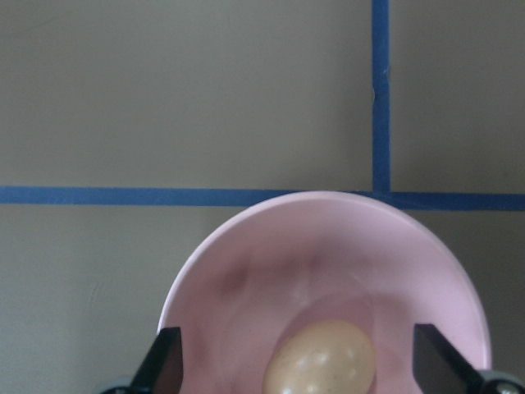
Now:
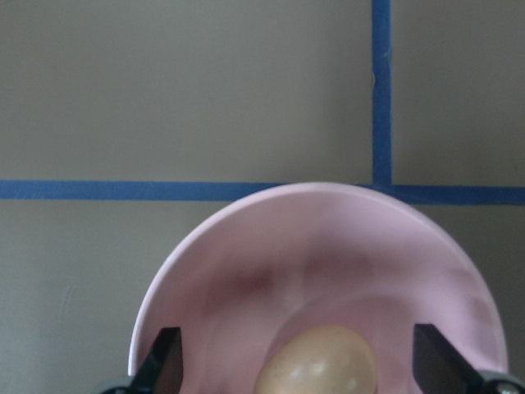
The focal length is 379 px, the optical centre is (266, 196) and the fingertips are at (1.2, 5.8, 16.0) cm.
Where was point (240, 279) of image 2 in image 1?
[253, 277]
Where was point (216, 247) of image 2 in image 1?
[230, 249]
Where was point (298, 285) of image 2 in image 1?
[305, 282]
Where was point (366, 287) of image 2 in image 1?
[367, 286]
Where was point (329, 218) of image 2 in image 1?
[332, 223]
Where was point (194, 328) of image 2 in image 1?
[210, 323]
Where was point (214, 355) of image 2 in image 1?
[228, 348]
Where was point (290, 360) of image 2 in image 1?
[296, 350]
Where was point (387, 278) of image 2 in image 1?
[386, 278]
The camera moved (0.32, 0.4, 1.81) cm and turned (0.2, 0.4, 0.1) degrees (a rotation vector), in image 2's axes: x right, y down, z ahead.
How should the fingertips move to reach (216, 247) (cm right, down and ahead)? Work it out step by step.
Same point in image 1: (230, 249)
Lens distortion: small, but the parallax is too slight for a reliable depth
Depth by eye ≈ 16.2 cm
Right of the camera = (x - centre x) × depth / focal length = (216 - 266) × 16.2 / 379 = -2.1 cm
Down from the camera = (y - centre y) × depth / focal length = (247 - 196) × 16.2 / 379 = 2.2 cm
Offset = (right, down, depth) - fingertips = (-2.1, 2.2, 16.2) - (1.2, 5.8, 16.0) = (-3.3, -3.6, 0.2) cm
Between the fingers? no
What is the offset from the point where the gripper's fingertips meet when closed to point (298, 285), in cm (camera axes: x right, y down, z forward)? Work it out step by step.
Same point in image 1: (305, 282)
Lens distortion: small
Corrected for the turn = (305, 282) rotated by (-0.2, -0.4, -0.1) degrees = (303, 283)
Parallax in x = 303 - 298 = 5 px, too small to triangulate
Depth by eye ≈ 18.0 cm
Right of the camera = (x - centre x) × depth / focal length = (298 - 266) × 18.0 / 379 = 1.5 cm
Down from the camera = (y - centre y) × depth / focal length = (285 - 196) × 18.0 / 379 = 4.2 cm
Offset = (right, down, depth) - fingertips = (1.5, 4.2, 18.0) - (1.2, 5.8, 16.0) = (0.3, -1.6, 2.0) cm
Between the fingers? no
